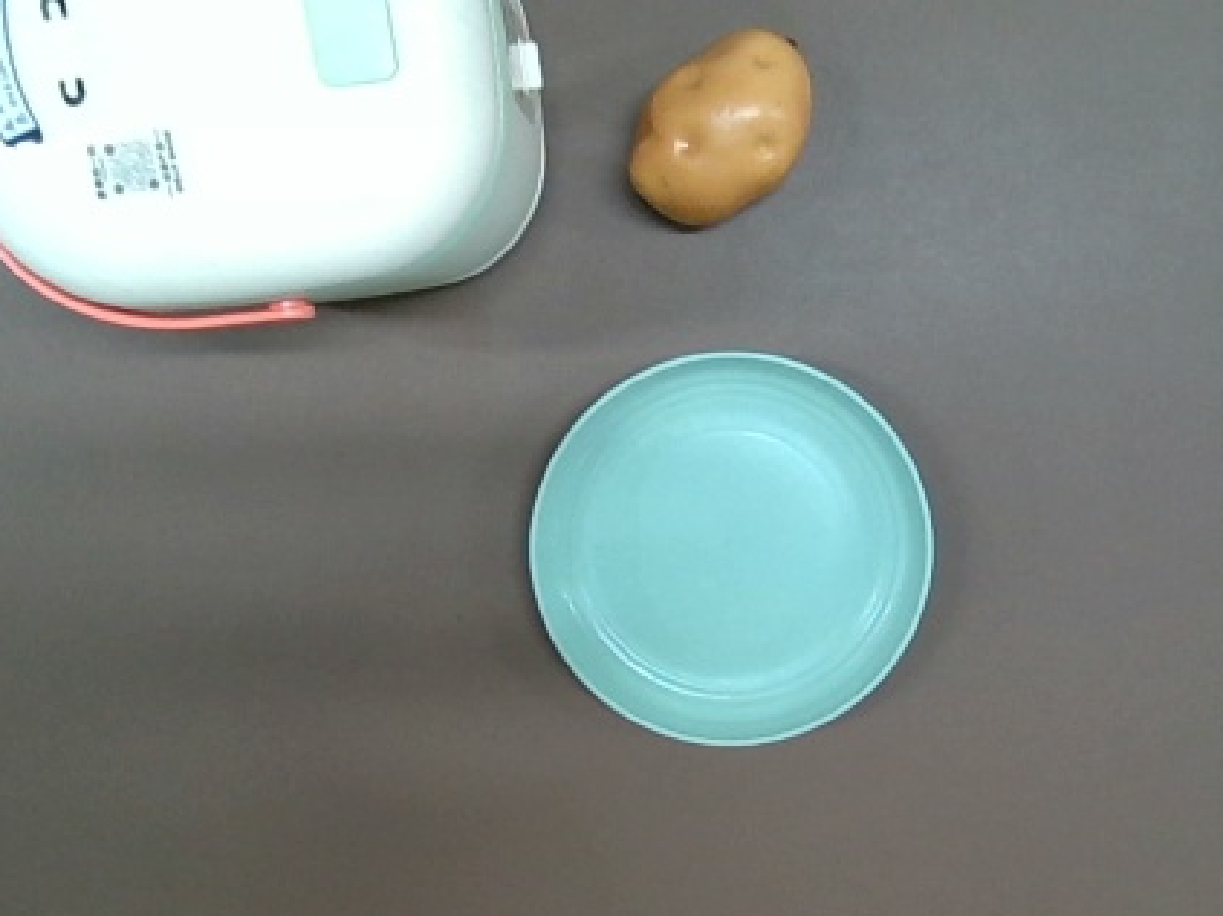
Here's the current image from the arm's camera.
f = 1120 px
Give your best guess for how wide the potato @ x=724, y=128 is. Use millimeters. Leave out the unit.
89
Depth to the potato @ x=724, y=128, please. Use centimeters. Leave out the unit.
47.9
